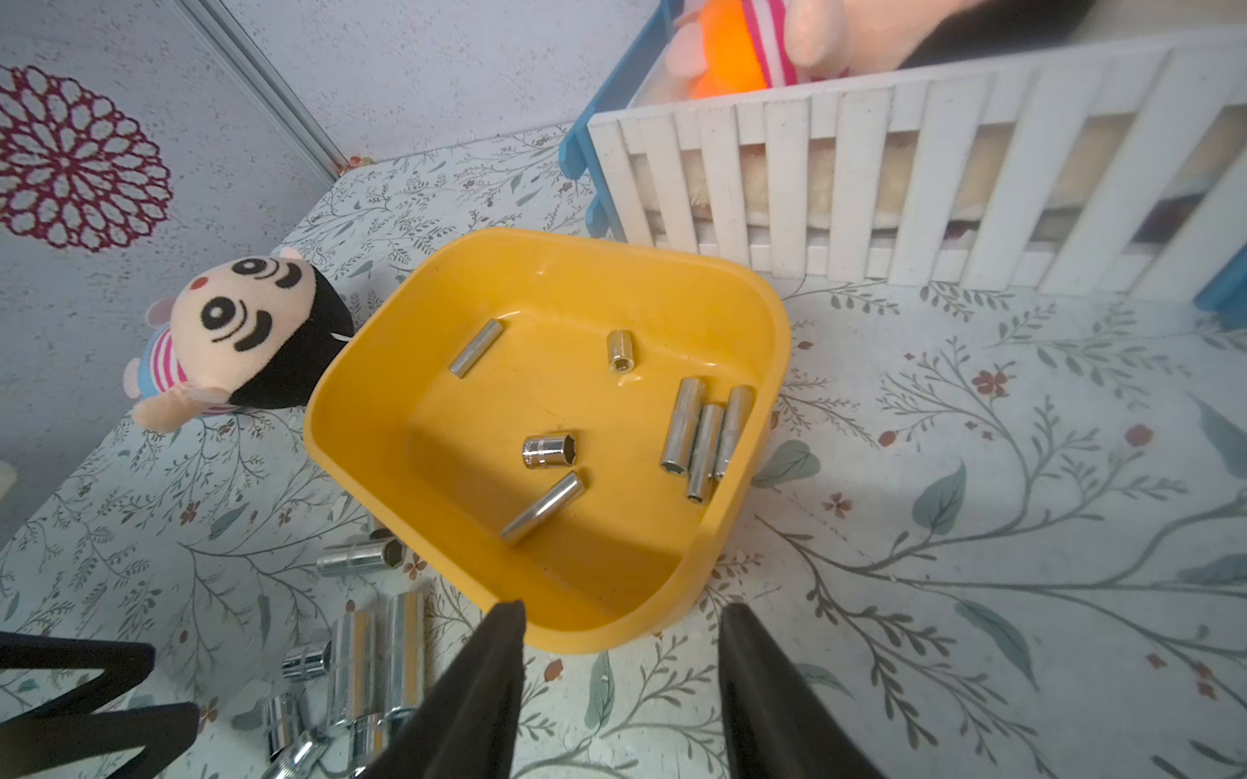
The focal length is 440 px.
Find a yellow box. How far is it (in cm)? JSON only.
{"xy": [413, 433], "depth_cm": 29.7}
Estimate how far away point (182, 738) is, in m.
0.181
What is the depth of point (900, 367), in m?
0.216
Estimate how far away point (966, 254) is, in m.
0.214
